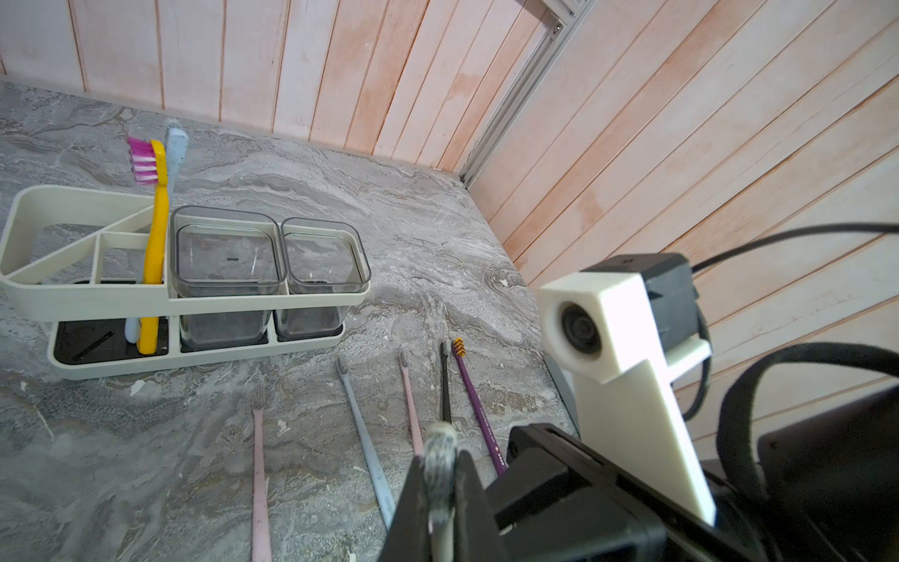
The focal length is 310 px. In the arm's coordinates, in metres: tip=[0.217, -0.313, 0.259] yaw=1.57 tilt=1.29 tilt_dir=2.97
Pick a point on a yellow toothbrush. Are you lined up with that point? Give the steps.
Yellow toothbrush: pixel (155, 233)
Spot straight below the gripper: (285, 557)
Error right in the picture ≈ -0.151 m
Error up in the picture ≈ 0.136 m
Picture right, in the arm's axes = (cos(yaw), sin(yaw)) = (cos(1.57), sin(1.57)) = (0.001, 1.000)
Picture up, in the arm's axes = (-sin(yaw), cos(yaw)) = (-1.000, 0.001)
Move = error right * picture right + error up * picture up = -0.151 * (0.001, 1.000) + 0.136 * (-1.000, 0.001) = (-0.136, -0.151) m
Goal = tip + move = (0.217, -0.313) + (-0.136, -0.151) = (0.081, -0.464) m
Length of the move = sqrt((-0.136)^2 + (-0.151)^2) = 0.203 m
Lined up (within 0.02 m)? 0.203 >= 0.02, so no
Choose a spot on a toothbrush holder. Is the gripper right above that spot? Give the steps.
Toothbrush holder: pixel (97, 297)
Spot straight below the gripper: (285, 557)
Error right in the picture ≈ -0.164 m
Error up in the picture ≈ 0.101 m
Picture right, in the arm's axes = (cos(yaw), sin(yaw)) = (cos(1.57), sin(1.57)) = (0.001, 1.000)
Picture up, in the arm's axes = (-sin(yaw), cos(yaw)) = (-1.000, 0.001)
Move = error right * picture right + error up * picture up = -0.164 * (0.001, 1.000) + 0.101 * (-1.000, 0.001) = (-0.101, -0.164) m
Goal = tip + move = (0.217, -0.313) + (-0.101, -0.164) = (0.116, -0.477) m
Length of the move = sqrt((-0.101)^2 + (-0.164)^2) = 0.193 m
Lined up (within 0.02 m)? 0.193 >= 0.02, so no
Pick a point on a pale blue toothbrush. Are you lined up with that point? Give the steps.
Pale blue toothbrush: pixel (176, 145)
Spot straight below the gripper: (285, 557)
Error right in the picture ≈ -0.148 m
Error up in the picture ≈ 0.157 m
Picture right, in the arm's axes = (cos(yaw), sin(yaw)) = (cos(1.57), sin(1.57)) = (0.001, 1.000)
Picture up, in the arm's axes = (-sin(yaw), cos(yaw)) = (-1.000, 0.001)
Move = error right * picture right + error up * picture up = -0.148 * (0.001, 1.000) + 0.157 * (-1.000, 0.001) = (-0.157, -0.148) m
Goal = tip + move = (0.217, -0.313) + (-0.157, -0.148) = (0.060, -0.461) m
Length of the move = sqrt((-0.157)^2 + (-0.148)^2) = 0.216 m
Lined up (within 0.02 m)? 0.216 >= 0.02, so no
